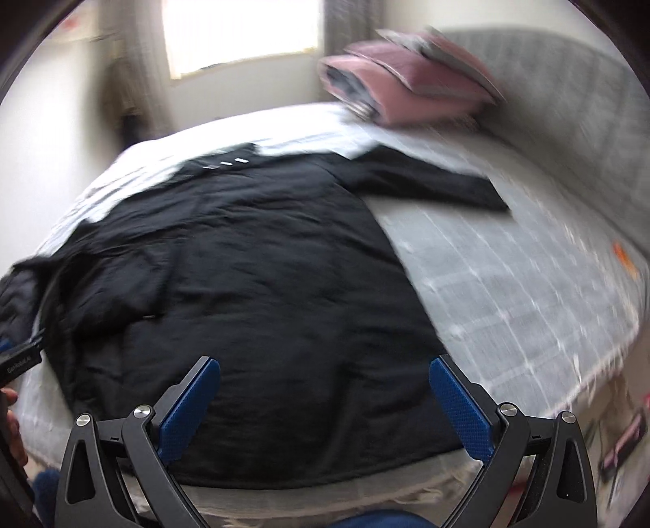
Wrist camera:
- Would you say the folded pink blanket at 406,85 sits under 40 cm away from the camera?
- No
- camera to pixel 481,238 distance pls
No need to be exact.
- Approximately 35 cm
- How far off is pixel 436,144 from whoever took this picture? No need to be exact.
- Approximately 66 cm
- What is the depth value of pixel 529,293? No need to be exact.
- Approximately 27 cm
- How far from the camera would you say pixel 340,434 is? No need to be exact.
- Approximately 17 cm
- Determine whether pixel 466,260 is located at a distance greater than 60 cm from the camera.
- No
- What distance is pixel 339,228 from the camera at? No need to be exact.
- Approximately 33 cm
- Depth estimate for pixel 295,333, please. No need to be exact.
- Approximately 23 cm
